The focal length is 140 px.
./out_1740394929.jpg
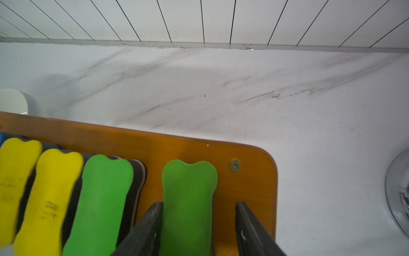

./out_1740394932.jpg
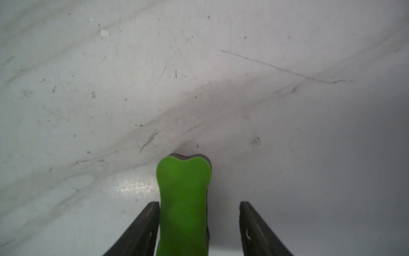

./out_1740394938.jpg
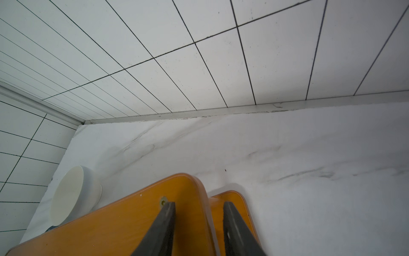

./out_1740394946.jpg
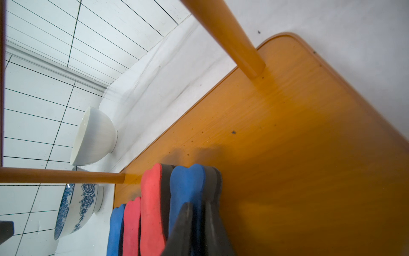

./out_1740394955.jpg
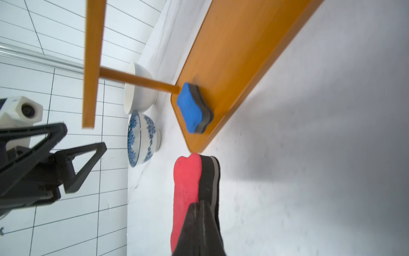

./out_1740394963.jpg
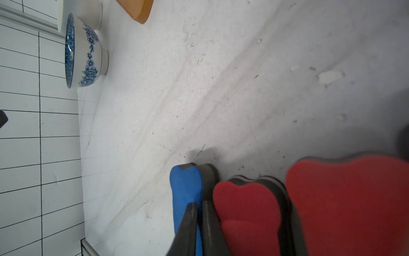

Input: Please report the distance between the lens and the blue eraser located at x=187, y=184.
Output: 9.5 centimetres
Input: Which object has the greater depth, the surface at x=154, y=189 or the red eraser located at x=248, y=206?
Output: the surface at x=154, y=189
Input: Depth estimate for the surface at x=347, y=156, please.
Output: 6.3 centimetres
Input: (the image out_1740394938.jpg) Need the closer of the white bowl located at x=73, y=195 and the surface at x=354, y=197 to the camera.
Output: the surface at x=354, y=197
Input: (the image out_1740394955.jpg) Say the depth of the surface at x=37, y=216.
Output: 45.7 centimetres
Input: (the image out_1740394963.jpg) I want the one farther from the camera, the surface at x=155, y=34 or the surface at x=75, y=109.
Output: the surface at x=75, y=109
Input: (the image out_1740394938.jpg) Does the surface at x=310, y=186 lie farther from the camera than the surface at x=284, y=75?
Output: no
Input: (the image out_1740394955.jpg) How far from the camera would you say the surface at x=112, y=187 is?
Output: 59.9 centimetres
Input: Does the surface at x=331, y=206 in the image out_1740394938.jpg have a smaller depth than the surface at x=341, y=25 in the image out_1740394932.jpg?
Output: no
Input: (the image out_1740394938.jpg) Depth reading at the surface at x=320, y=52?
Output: 18.3 centimetres
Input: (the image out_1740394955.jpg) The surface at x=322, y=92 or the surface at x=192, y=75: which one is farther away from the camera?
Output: the surface at x=192, y=75
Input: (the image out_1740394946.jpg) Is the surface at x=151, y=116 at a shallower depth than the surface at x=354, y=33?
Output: no
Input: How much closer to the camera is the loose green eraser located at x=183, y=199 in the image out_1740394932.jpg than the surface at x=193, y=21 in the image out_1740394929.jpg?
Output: 20.1 centimetres
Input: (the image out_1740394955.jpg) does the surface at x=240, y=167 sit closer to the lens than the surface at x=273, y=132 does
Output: no
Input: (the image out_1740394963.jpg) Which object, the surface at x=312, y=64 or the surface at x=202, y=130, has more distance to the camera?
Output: the surface at x=202, y=130
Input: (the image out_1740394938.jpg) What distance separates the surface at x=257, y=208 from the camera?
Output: 20.2 centimetres
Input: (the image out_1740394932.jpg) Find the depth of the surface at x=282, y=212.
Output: 10.7 centimetres
